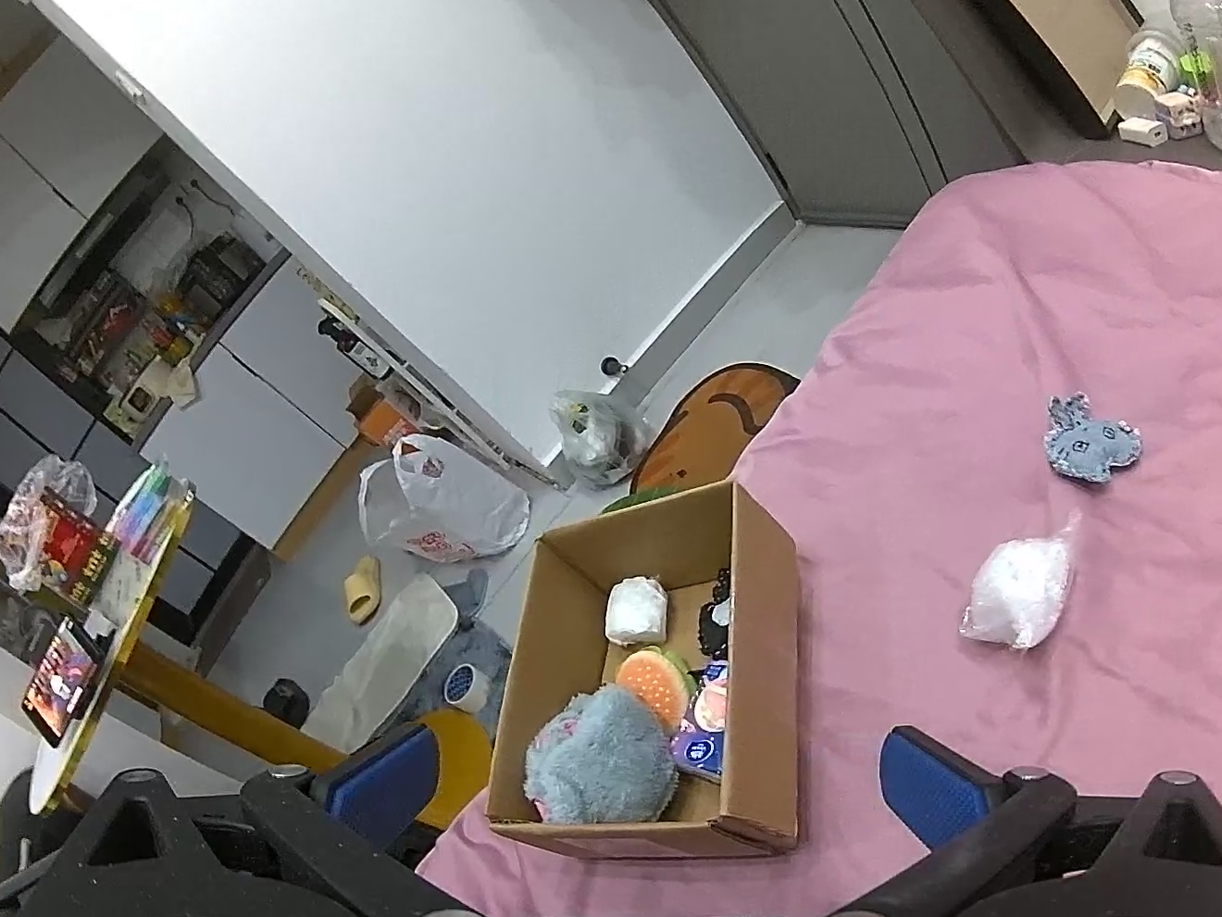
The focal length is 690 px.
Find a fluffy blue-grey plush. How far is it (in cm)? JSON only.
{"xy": [598, 764], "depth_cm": 36.3}
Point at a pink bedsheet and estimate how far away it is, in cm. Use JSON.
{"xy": [1210, 308], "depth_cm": 33.0}
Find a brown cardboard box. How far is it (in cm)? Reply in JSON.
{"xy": [680, 539], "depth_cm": 43.6}
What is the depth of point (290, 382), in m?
2.054
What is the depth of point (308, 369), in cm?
207.6
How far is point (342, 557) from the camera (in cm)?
199.3
